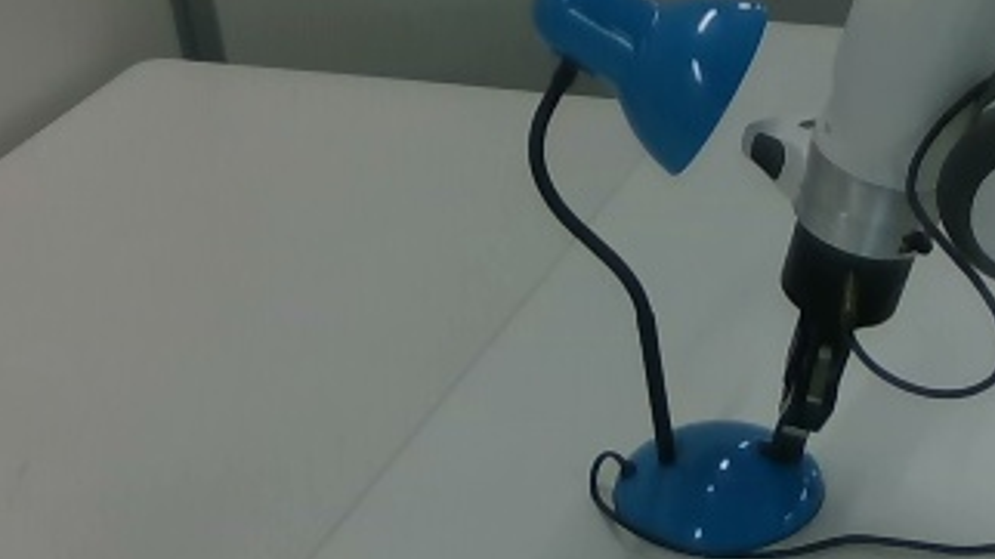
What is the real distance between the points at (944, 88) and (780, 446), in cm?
28.3
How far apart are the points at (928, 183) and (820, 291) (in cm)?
9.5
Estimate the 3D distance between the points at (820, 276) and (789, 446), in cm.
14.3
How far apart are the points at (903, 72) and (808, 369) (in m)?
0.206
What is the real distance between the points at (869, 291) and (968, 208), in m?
0.154
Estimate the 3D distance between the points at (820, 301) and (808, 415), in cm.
7.5
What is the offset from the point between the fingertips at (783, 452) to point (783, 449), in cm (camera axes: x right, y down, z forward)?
-0.1, -0.1, -1.8
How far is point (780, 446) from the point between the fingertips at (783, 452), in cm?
2.1
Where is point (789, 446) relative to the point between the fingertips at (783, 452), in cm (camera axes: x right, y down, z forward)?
0.2, -0.3, -2.2
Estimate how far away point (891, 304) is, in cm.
112.2
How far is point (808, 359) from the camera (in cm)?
113.5
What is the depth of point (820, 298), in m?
1.112
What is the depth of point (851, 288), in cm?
110.3
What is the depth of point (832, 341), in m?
1.127
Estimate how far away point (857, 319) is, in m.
1.117
